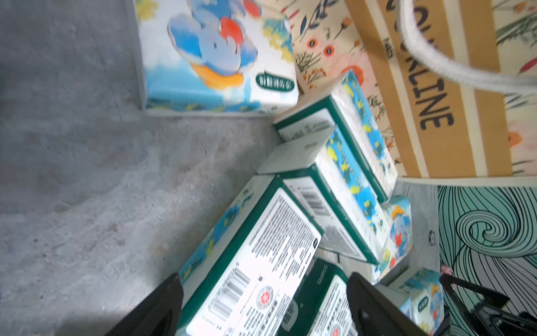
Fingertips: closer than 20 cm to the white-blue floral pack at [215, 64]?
yes
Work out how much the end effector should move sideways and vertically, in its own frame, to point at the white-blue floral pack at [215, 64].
left 3.9 cm / up 9.1 cm
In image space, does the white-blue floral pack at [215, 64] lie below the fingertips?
no
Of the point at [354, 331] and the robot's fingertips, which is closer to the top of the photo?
the robot's fingertips
